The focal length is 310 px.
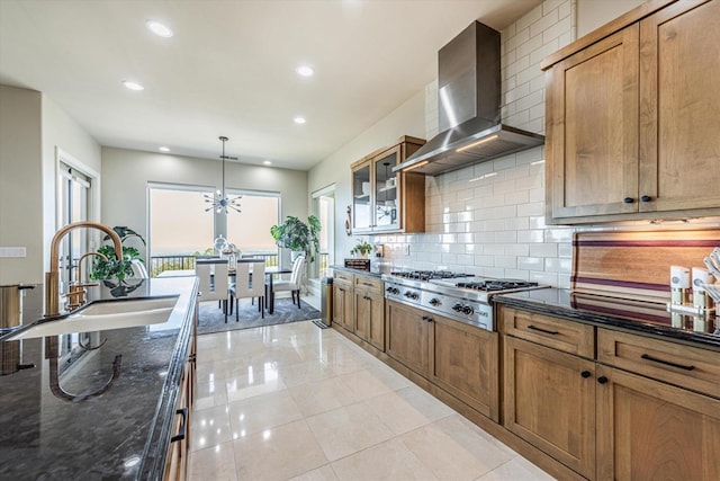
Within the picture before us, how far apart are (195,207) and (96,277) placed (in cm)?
251

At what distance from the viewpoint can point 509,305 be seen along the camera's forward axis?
6.20 feet

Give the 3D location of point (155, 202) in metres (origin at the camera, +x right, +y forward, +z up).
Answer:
(-4.02, 6.16, 0.75)

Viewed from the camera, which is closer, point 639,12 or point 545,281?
point 639,12

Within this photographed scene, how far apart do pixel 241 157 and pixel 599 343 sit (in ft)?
20.8

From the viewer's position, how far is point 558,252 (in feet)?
7.23

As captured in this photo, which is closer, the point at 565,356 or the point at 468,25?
the point at 565,356

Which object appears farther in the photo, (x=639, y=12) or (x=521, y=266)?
(x=521, y=266)

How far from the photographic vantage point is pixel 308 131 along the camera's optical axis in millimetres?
4875

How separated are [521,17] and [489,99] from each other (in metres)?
0.64

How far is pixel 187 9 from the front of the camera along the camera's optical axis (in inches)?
91.7

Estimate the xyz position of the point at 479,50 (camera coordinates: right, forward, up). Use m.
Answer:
(0.97, 2.53, 1.53)

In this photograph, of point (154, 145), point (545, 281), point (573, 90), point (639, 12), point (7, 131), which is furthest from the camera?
point (154, 145)

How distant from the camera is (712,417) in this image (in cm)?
115

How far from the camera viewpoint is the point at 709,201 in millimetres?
1345

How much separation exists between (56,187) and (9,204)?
1.70ft

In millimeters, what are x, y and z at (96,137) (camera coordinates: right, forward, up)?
(-4358, 5176, 1691)

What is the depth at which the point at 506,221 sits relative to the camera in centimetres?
256

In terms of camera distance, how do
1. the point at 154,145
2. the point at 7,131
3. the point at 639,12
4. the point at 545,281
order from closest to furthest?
the point at 639,12 → the point at 545,281 → the point at 7,131 → the point at 154,145

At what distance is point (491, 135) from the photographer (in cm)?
213

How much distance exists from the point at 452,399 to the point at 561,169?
1.73 m

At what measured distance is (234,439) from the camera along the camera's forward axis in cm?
200

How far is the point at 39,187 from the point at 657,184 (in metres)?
5.50
